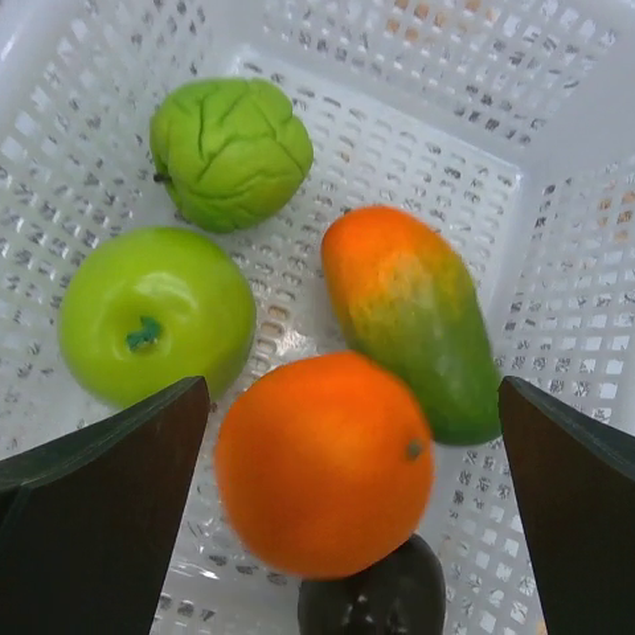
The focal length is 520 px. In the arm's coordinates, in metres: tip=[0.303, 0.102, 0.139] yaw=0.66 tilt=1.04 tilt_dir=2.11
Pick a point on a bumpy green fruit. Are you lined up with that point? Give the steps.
Bumpy green fruit: at (230, 146)
Going straight down, the gripper lands at: (337, 392)
Offset right in the picture ≈ -0.040 m
Offset up in the picture ≈ 0.100 m
Picture right, in the arm's axes = (cos(yaw), sin(yaw)) = (cos(0.66), sin(0.66)) = (0.790, 0.613)
Picture up, in the arm's axes = (-sin(yaw), cos(yaw)) = (-0.613, 0.790)
Move = offset right × picture right + offset up × picture up = -0.040 × (0.790, 0.613) + 0.100 × (-0.613, 0.790) = (-0.093, 0.054) m
Goal = tip + move = (0.303, 0.102) + (-0.093, 0.054) = (0.210, 0.156) m
Length of the move = √((-0.093)² + 0.054²) = 0.108 m
Lined up (within 0.02 m)? 0.108 ≥ 0.02, so no
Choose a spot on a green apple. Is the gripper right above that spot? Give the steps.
Green apple: at (158, 311)
Going straight down, the gripper lands at: (337, 392)
Offset right in the picture ≈ -0.062 m
Offset up in the picture ≈ 0.029 m
Picture right, in the arm's axes = (cos(yaw), sin(yaw)) = (cos(0.66), sin(0.66)) = (0.790, 0.613)
Picture up, in the arm's axes = (-sin(yaw), cos(yaw)) = (-0.613, 0.790)
Move = offset right × picture right + offset up × picture up = -0.062 × (0.790, 0.613) + 0.029 × (-0.613, 0.790) = (-0.067, -0.015) m
Goal = tip + move = (0.303, 0.102) + (-0.067, -0.015) = (0.236, 0.087) m
Length of the move = √((-0.067)² + (-0.015)²) = 0.069 m
Lined up (within 0.02 m)? 0.069 ≥ 0.02, so no
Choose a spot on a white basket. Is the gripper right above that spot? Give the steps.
White basket: at (548, 128)
Going straight down, the gripper lands at: (337, 392)
Offset right in the picture ≈ 0.124 m
Offset up in the picture ≈ 0.144 m
Picture right, in the arm's axes = (cos(yaw), sin(yaw)) = (cos(0.66), sin(0.66)) = (0.790, 0.613)
Picture up, in the arm's axes = (-sin(yaw), cos(yaw)) = (-0.613, 0.790)
Move = offset right × picture right + offset up × picture up = 0.124 × (0.790, 0.613) + 0.144 × (-0.613, 0.790) = (0.010, 0.190) m
Goal = tip + move = (0.303, 0.102) + (0.010, 0.190) = (0.313, 0.292) m
Length of the move = √(0.010² + 0.190²) = 0.190 m
Lined up (within 0.02 m)? 0.190 ≥ 0.02, so no
